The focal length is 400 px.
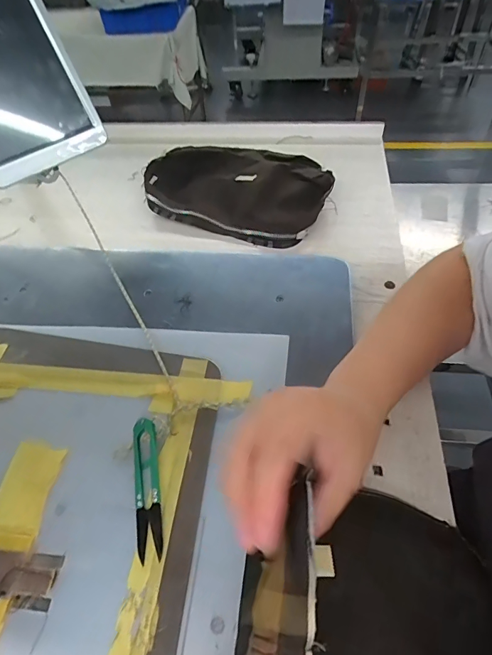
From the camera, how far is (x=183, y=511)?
1.006 ft

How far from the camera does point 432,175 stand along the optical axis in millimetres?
2113

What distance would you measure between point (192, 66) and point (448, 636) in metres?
2.777

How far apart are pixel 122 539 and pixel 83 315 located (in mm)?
239

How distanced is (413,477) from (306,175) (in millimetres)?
412

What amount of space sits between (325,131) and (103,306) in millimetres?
488

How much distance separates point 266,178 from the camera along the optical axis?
1.858 feet

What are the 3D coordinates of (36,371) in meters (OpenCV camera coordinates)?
(-0.207, 0.043, 0.397)

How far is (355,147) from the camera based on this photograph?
62.9 cm

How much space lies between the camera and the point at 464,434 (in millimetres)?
889

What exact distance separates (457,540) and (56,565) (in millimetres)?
294

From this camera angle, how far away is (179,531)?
298 mm

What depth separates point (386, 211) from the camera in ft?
1.872

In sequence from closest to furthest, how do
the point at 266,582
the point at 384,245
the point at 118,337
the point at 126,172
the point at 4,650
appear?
the point at 266,582
the point at 4,650
the point at 118,337
the point at 384,245
the point at 126,172

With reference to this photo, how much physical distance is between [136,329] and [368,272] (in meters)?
0.269

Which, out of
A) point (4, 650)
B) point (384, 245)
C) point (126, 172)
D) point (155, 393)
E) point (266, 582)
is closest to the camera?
point (266, 582)

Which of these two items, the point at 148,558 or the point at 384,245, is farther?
the point at 384,245

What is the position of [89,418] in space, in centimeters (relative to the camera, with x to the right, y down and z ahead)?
(-14.0, 8.2, 35.9)

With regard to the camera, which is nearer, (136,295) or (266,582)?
(266,582)

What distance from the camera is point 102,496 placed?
1.049ft

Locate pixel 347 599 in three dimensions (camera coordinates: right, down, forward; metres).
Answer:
(0.067, 0.179, 0.264)

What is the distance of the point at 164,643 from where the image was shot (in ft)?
0.862
